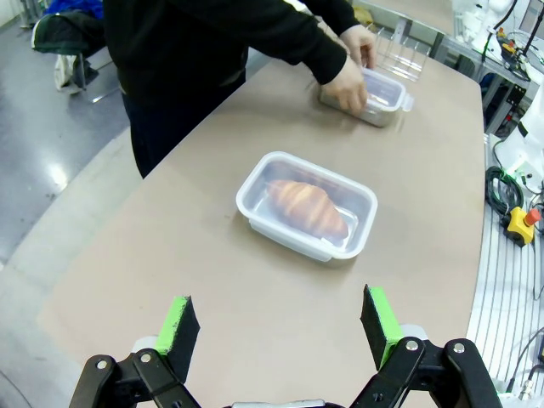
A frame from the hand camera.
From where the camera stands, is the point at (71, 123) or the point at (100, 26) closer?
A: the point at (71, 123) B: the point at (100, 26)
B
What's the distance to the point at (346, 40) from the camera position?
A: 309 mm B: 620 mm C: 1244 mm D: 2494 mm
B
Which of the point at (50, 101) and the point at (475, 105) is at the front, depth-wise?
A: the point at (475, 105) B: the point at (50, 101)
A
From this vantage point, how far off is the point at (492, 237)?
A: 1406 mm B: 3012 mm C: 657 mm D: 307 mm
C
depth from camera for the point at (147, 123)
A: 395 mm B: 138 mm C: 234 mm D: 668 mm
D
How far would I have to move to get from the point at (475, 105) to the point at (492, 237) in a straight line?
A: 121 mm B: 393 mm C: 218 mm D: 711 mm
B
